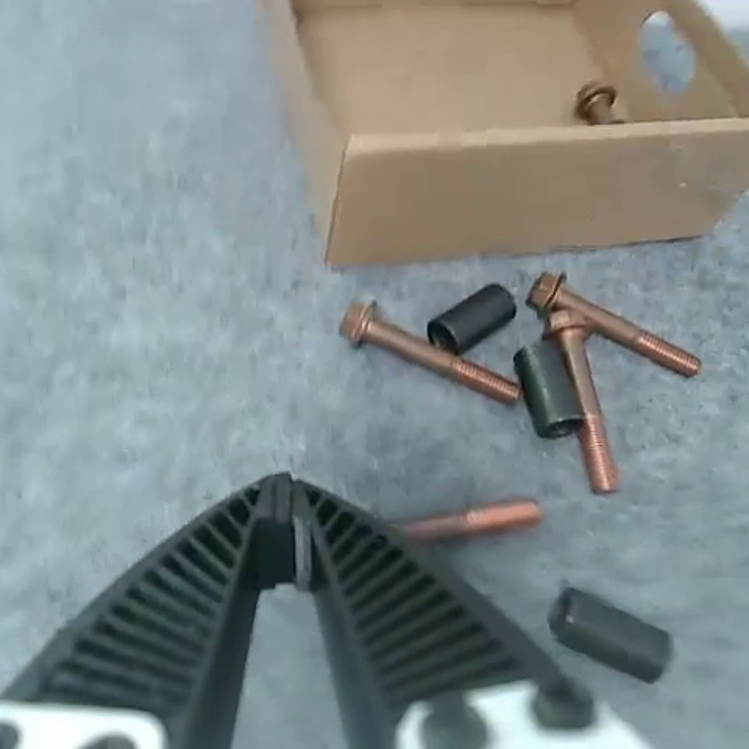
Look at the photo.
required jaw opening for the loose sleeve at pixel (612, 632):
1.8 cm
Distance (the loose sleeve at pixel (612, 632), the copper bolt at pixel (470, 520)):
5.5 cm
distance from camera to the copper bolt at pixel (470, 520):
24.2 cm
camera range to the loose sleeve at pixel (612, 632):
22.4 cm
